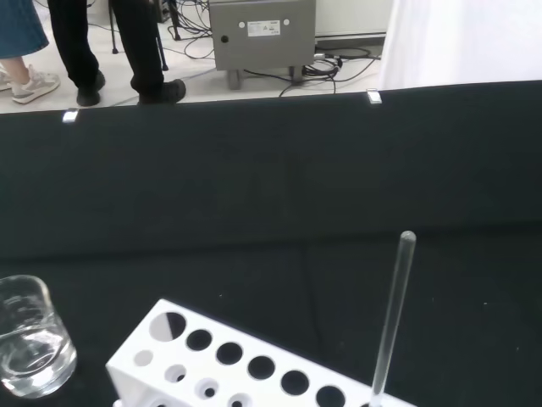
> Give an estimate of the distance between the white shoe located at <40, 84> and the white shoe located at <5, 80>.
15.4cm
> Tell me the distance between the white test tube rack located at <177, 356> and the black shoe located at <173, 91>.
206.3cm
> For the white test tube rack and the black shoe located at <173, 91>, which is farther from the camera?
the black shoe
